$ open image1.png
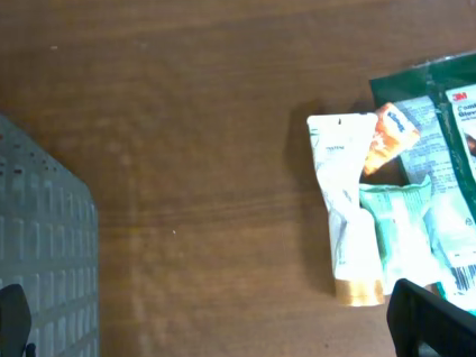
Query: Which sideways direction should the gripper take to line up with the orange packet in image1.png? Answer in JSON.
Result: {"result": "right"}
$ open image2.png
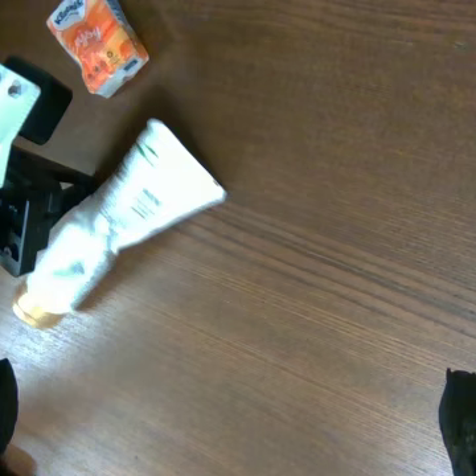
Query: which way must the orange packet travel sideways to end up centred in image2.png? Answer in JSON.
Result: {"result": "right"}
